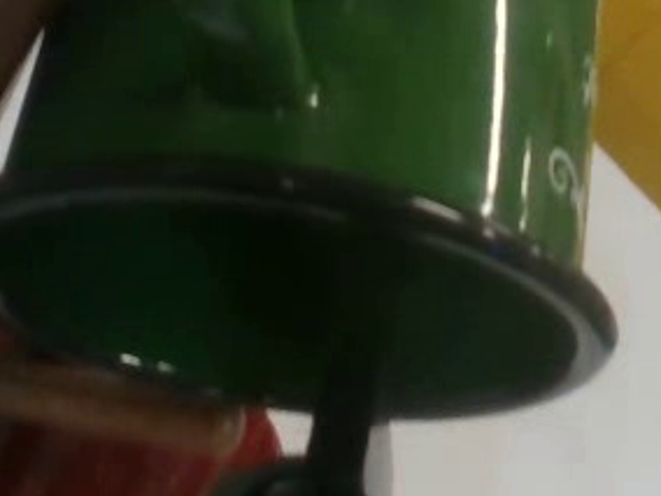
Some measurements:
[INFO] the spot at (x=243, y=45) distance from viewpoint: 151 millimetres.
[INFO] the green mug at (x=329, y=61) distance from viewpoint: 157 millimetres.
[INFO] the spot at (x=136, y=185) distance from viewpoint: 157 millimetres.
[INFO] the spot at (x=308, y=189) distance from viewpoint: 152 millimetres.
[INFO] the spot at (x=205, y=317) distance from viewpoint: 230 millimetres.
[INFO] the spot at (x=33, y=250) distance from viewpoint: 203 millimetres.
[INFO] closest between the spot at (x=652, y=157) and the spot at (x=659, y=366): The spot at (x=659, y=366).
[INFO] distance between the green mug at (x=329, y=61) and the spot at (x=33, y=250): 65 millimetres.
